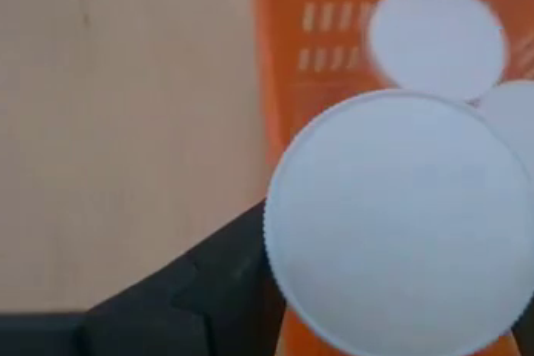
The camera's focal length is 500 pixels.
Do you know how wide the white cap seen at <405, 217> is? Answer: 45 millimetres
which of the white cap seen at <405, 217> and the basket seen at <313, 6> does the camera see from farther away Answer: I'd go with the basket.
